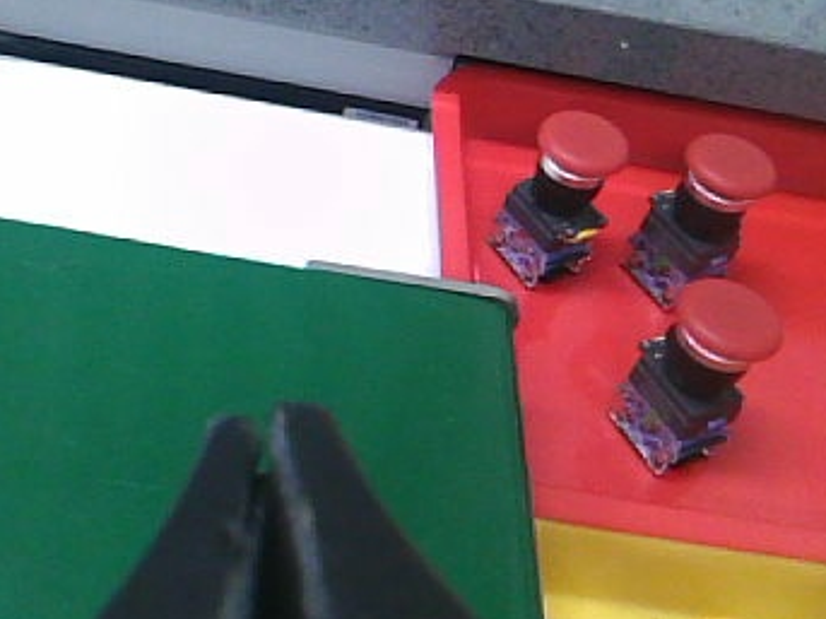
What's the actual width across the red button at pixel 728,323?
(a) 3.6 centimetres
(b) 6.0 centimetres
a
